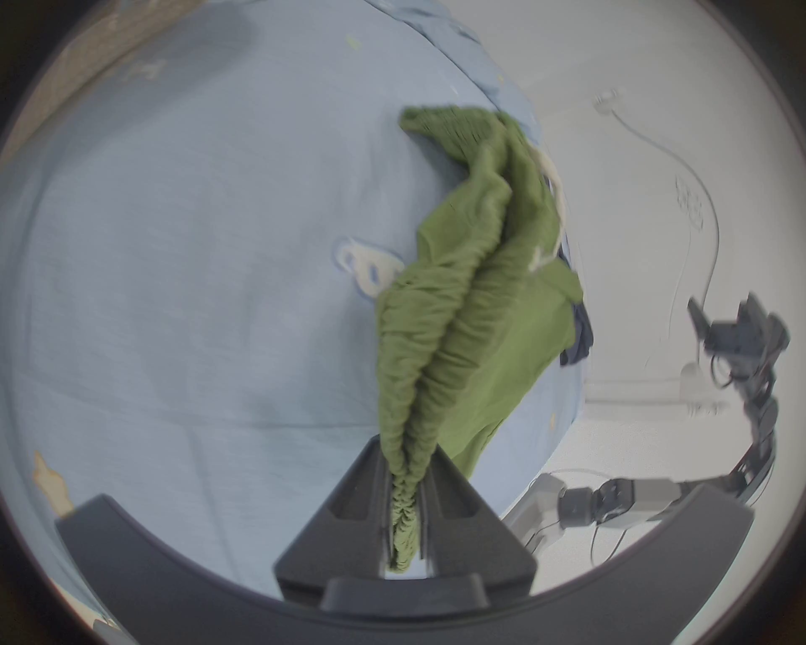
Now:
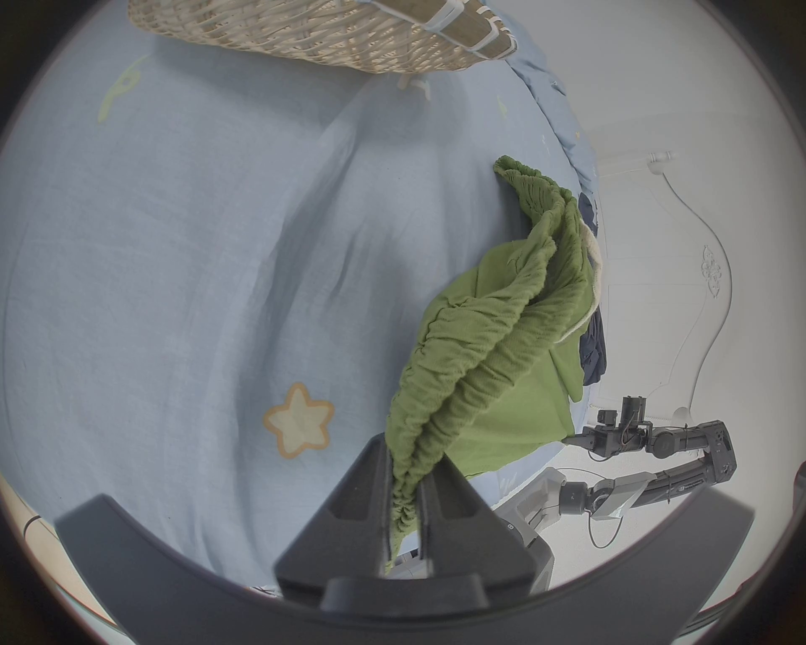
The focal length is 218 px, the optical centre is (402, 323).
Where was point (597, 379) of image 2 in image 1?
[585, 354]
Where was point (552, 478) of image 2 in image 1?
[547, 489]
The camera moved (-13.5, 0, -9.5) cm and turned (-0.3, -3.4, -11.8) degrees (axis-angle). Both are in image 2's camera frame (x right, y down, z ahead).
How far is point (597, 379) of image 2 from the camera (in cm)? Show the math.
In image 1: (585, 354)
Lens distortion: too large to triangulate
Depth by eye ≈ 51.7 cm
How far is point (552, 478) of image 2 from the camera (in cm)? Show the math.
In image 1: (547, 489)
Lens distortion: too large to triangulate
Depth by eye ≈ 40.5 cm
